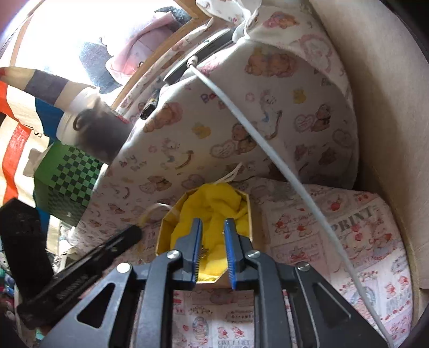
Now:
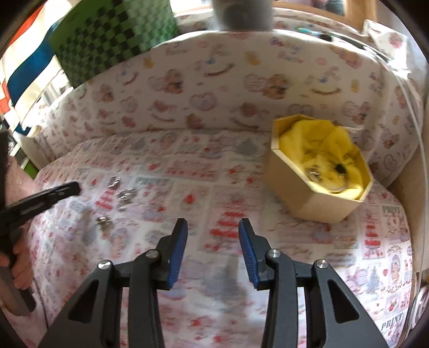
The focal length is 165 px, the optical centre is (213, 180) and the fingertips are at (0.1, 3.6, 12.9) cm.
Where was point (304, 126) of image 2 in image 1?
[191, 202]
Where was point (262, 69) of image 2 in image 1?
[139, 181]
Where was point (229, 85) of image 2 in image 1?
[139, 197]
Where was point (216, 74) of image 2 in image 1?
[127, 195]
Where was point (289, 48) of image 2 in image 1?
[131, 161]
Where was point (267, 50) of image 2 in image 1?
[126, 172]
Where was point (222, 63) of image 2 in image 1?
[122, 189]
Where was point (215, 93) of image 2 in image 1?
[139, 205]
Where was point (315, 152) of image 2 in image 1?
[210, 219]
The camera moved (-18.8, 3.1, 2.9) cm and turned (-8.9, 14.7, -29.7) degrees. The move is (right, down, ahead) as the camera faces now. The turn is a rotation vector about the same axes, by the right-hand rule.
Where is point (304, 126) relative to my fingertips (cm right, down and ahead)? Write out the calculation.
Same point in image 1: (191, 202)
Lens distortion: too large to triangulate
Estimated depth ≈ 16.3 cm
Right of the camera ≈ 10.6 cm
Down from the camera ≈ -6.3 cm
From the fingertips = (right, down, depth) - fingertips = (10.6, -6.3, 16.3) - (0.1, 3.6, 12.9) = (10.5, -9.9, 3.4) cm
Would the fingertips close on that exact spot? no
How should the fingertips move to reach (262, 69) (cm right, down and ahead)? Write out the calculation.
Same point in image 1: (139, 181)
Lens distortion: too large to triangulate
Estimated depth ≈ 14.8 cm
Right of the camera ≈ 5.5 cm
Down from the camera ≈ -12.6 cm
From the fingertips = (right, down, depth) - fingertips = (5.5, -12.6, 14.8) - (0.1, 3.6, 12.9) = (5.4, -16.2, 1.9) cm
Would the fingertips close on that exact spot? no
